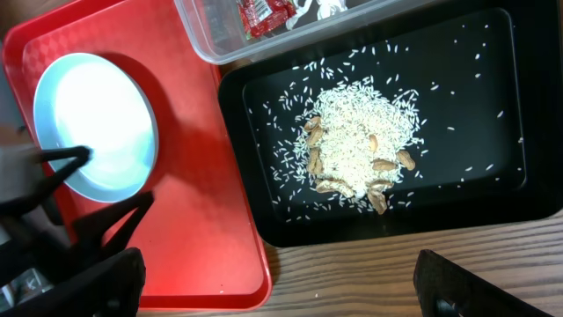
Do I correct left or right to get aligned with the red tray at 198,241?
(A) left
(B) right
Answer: (A)
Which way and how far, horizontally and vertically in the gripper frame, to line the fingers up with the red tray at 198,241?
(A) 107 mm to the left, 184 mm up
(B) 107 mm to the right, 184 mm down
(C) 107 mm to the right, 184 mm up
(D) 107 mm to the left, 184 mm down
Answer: (D)
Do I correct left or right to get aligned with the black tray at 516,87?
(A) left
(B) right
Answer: (B)
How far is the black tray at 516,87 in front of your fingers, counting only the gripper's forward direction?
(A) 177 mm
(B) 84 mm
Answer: (A)
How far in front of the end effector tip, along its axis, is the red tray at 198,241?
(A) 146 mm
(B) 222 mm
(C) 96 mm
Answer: (B)
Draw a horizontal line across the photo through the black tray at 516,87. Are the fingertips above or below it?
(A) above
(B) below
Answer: (B)
